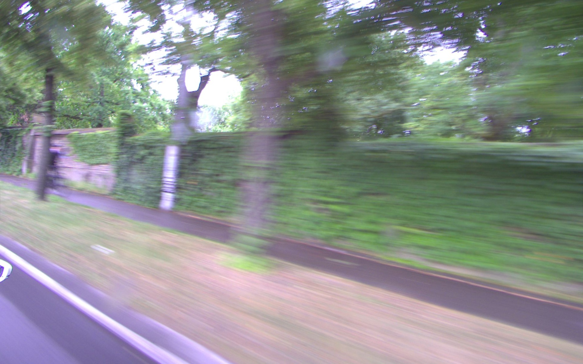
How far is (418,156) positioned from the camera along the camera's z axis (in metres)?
6.17

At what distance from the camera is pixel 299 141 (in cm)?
764

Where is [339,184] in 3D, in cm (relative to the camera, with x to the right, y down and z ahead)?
(113, -13, 725)

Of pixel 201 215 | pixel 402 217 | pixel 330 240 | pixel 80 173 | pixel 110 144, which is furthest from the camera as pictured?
pixel 80 173

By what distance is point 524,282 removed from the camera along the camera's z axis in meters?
5.31

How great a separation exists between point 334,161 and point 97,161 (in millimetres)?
10823

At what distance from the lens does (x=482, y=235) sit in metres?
5.61

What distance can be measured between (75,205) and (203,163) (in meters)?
3.55

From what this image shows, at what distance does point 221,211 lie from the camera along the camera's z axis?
9.07m

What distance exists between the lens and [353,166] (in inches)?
272

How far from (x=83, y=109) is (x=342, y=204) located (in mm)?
36872

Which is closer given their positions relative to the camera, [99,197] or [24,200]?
[24,200]

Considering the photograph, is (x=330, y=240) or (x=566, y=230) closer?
(x=566, y=230)

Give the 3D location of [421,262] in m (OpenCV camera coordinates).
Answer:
(2.57, 1.40, 5.99)

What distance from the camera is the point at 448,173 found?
233 inches

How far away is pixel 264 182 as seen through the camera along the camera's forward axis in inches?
168

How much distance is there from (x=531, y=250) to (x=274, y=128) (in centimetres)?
498

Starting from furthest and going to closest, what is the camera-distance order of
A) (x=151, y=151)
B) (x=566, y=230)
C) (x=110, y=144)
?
1. (x=110, y=144)
2. (x=151, y=151)
3. (x=566, y=230)

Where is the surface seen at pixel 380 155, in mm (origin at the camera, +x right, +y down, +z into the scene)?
(1922, -728, 6597)

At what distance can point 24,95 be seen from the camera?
1565 centimetres

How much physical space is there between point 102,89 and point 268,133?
1211 inches

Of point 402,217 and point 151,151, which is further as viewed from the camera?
point 151,151

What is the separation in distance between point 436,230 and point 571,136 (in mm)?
2608
